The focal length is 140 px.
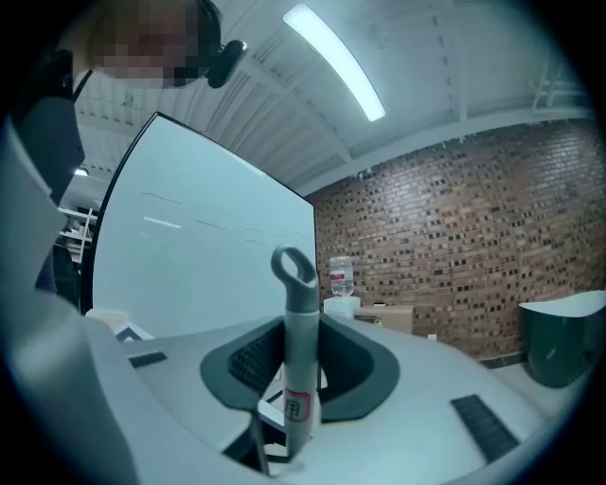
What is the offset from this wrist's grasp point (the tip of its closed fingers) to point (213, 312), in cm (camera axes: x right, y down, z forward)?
(-32.1, 21.9, 34.8)

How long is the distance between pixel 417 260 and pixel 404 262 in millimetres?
129

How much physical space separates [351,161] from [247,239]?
6.655 ft

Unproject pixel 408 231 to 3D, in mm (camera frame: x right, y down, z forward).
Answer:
(1155, -87, 1321)

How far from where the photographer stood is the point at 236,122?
1434mm

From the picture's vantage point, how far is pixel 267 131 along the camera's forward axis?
1.625m

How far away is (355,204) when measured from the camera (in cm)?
181.2

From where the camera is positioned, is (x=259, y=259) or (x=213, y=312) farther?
(x=259, y=259)

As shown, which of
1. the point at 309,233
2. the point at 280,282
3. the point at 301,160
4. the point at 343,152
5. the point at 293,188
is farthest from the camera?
the point at 293,188

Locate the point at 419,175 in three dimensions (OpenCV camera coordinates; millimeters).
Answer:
(1364, -734, 1277)

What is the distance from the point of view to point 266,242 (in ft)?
2.424

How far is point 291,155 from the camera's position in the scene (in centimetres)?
210.4

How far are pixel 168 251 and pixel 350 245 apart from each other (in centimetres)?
176.7

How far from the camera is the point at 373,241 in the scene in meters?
1.578

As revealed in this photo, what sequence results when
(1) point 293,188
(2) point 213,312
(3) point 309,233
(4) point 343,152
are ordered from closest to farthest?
(2) point 213,312 → (3) point 309,233 → (4) point 343,152 → (1) point 293,188

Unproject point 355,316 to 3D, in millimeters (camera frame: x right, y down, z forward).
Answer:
(532, 752, 1244)

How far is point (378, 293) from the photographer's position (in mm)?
1430

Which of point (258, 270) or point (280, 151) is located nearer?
point (258, 270)

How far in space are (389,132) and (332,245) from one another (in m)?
1.843

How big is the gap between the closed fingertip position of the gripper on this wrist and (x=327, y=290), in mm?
1930

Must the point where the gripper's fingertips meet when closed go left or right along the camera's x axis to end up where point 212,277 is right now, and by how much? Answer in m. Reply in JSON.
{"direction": "left", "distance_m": 0.328}

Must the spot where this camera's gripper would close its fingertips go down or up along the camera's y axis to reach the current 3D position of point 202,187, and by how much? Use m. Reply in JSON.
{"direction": "up", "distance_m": 0.266}

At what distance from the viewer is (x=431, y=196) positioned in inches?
46.58

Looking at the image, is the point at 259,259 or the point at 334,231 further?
the point at 334,231

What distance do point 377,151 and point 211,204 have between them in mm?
2143

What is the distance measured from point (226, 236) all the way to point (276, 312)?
464mm

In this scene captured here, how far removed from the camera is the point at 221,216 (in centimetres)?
55.1
